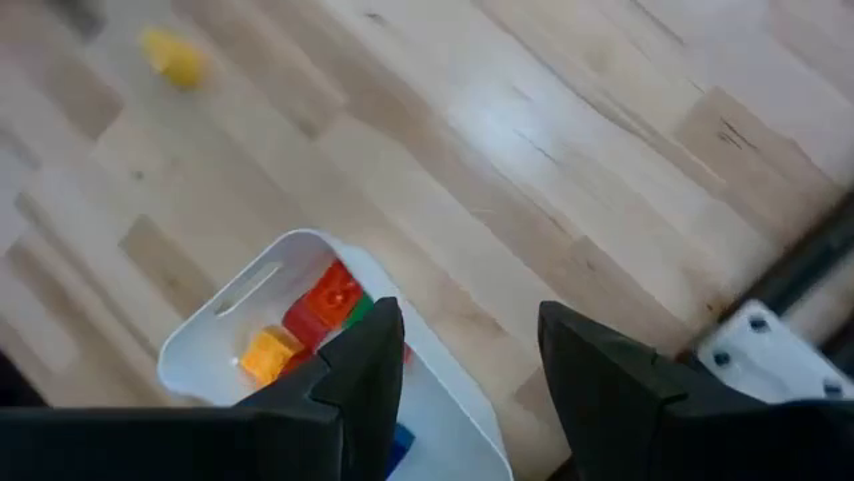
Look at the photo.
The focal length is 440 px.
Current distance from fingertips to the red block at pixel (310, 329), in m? 0.228 m.
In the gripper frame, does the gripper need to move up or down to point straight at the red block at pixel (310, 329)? Down.
